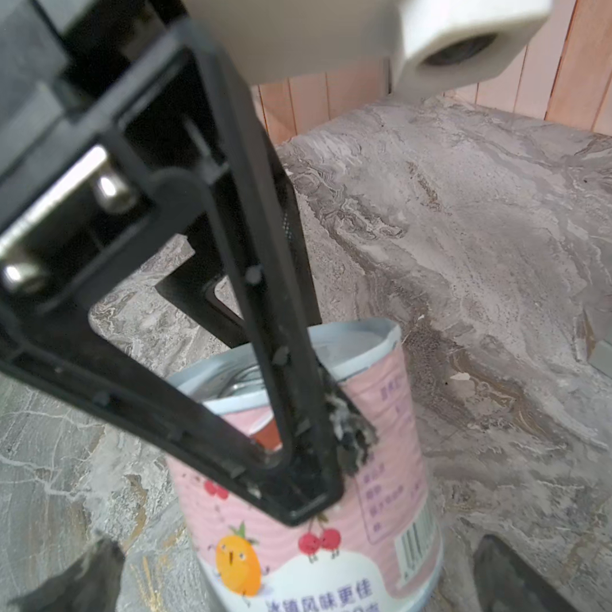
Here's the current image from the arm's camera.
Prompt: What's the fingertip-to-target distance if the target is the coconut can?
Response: About 1.3 centimetres.

